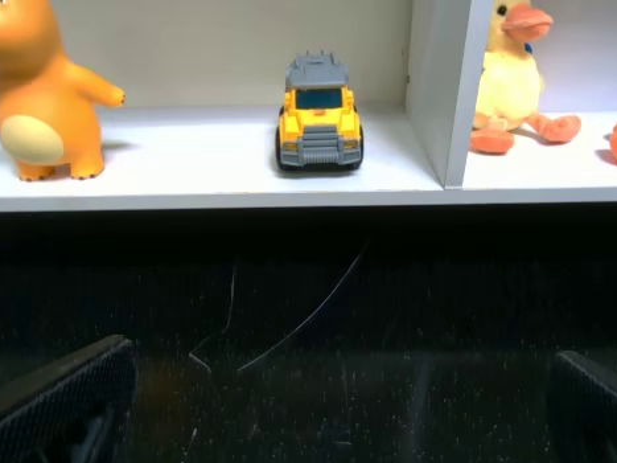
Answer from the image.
I need to line up with the yellow duck. How far sideways, in m? Leave out the unit. Positive means right.
+0.134

how far till the fingertips are even with the orange toy at pixel (0, 33)
I need it in m. Leave out the unit.
0.193

How far is the yellow toy truck from where the fingertips are, in m? Leave out the unit.
0.219

How far should you strafe to line up with the orange toy at pixel (0, 33), in m? Leave out the unit. Count right as positive.
-0.199

Which vertical adjustment, up or down in the camera picture, aims the jaws straight at the yellow duck?
up

